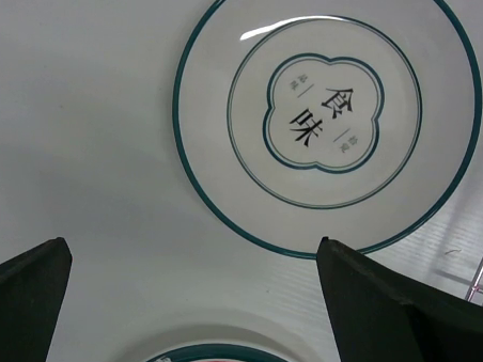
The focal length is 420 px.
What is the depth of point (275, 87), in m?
0.291
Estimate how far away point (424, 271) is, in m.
0.295
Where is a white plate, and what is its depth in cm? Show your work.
Pixel: (328, 90)
Edge pixels: (173, 121), (480, 86)
Apparent size = √((480 - 173)² + (121 - 86)²) = 309 px
Actual size ≈ 20.3 cm
Distance = focal length · actual size / apparent size = 420 · 20.3 / 309 = 27.6 cm
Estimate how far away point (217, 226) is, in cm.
30.4
